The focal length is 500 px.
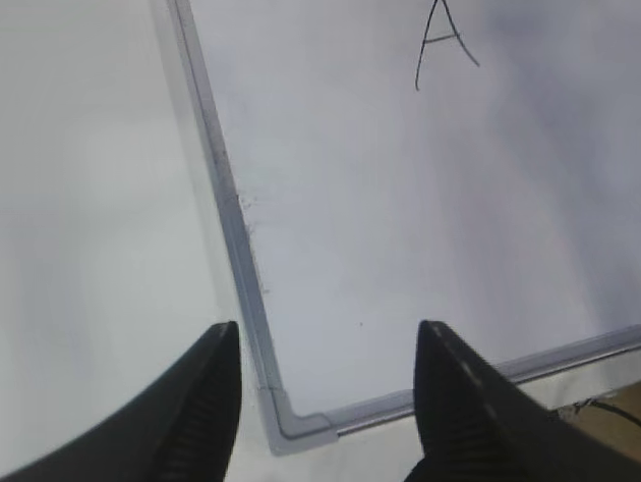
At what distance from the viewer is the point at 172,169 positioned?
386 mm

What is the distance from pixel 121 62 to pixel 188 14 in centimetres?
6.8

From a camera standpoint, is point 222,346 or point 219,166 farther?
point 219,166

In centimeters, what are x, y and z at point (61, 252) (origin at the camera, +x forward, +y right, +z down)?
(36.7, -18.8, 0.8)

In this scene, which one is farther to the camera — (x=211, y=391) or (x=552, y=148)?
(x=552, y=148)

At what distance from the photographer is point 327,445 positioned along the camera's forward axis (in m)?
0.36

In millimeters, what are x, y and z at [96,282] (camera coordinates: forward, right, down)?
(365, -162, 30)

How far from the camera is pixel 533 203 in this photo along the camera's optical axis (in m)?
0.41

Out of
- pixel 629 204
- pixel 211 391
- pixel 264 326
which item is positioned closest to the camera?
pixel 211 391

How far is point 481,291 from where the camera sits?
388mm

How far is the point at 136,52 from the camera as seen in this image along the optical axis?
402 millimetres

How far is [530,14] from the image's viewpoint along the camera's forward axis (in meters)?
0.44

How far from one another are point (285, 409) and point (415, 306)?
12.1 cm

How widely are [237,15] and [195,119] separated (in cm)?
9.9

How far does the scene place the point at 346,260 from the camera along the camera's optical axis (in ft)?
1.26

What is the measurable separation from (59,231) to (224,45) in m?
0.20

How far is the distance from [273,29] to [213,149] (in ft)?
0.39

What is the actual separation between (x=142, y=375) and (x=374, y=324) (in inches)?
6.65

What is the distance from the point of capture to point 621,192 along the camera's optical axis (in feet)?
1.37

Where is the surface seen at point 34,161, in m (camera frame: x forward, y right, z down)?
(0.378, -0.215, -0.060)

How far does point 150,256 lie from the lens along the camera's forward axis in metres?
0.37

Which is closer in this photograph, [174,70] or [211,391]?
[211,391]

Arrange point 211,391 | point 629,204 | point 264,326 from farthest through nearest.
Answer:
point 629,204 > point 264,326 > point 211,391
